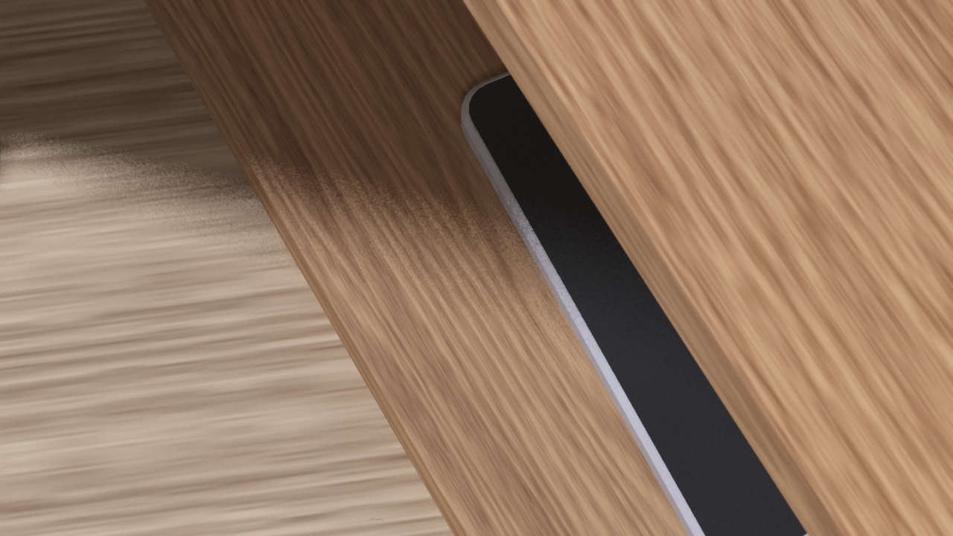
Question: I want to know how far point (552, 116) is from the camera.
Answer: 0.425 m

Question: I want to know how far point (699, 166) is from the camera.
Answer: 0.412 m

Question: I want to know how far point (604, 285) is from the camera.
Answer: 0.671 m

